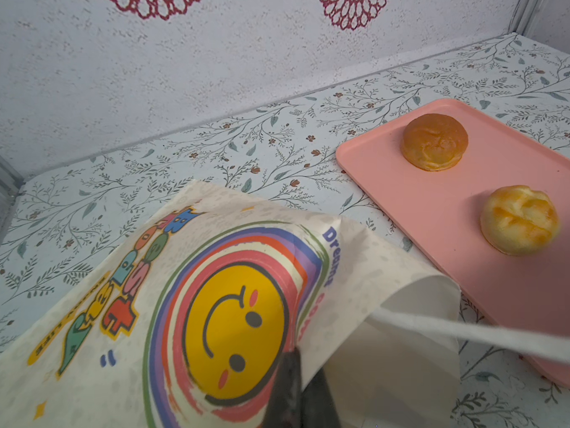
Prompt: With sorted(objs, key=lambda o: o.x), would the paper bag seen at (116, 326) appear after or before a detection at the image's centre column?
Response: Before.

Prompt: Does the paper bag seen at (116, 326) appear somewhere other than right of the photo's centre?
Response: Yes.

